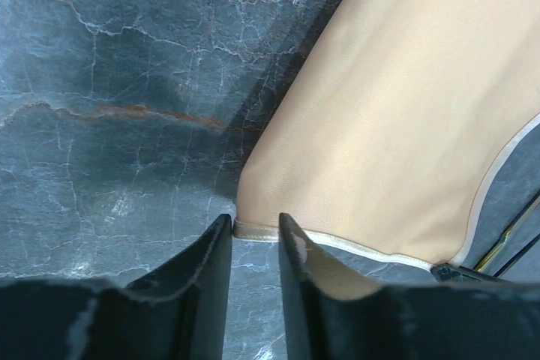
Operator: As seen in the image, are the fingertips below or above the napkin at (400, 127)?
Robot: below
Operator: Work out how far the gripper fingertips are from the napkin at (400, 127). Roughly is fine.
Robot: roughly 12cm
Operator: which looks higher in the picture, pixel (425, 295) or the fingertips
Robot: the fingertips
